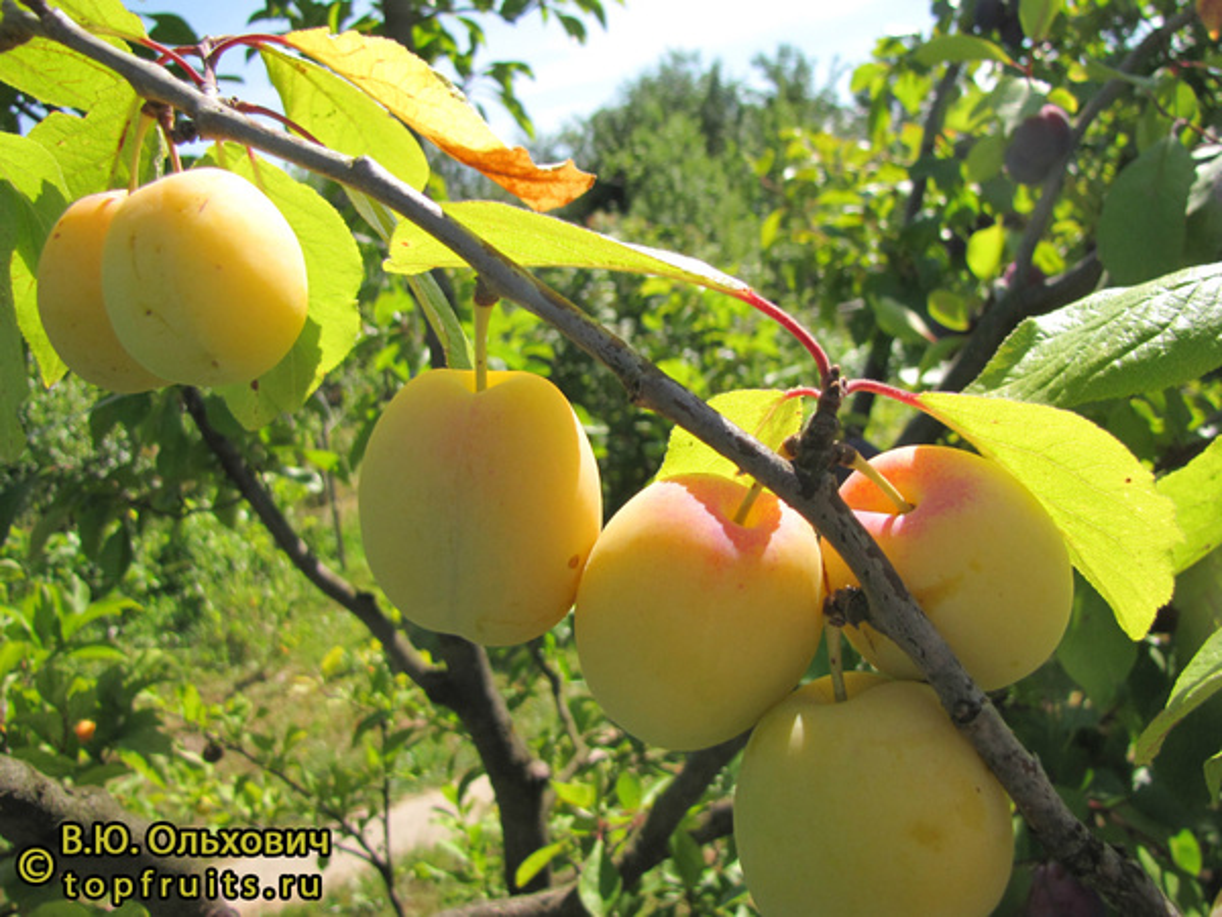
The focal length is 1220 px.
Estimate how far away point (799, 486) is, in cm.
19.4
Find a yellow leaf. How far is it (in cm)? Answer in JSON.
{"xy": [440, 115], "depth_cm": 21.4}
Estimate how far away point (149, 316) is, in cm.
20.6
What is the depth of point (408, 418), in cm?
21.3
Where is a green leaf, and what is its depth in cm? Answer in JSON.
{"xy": [546, 247], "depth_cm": 20.3}
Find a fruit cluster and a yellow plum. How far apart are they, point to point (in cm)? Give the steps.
Fruit cluster: pixel (174, 284), depth ≈ 20.3 cm
Yellow plum: pixel (697, 610), depth ≈ 20.1 cm
Offset in the image plane ≈ 10.2 cm
Depth offset = 20.3 - 20.1 = 0.2 cm
Distance = √(offset in the image plane² + depth offset²) = √(10.2² + 0.2²) = 10.2 cm
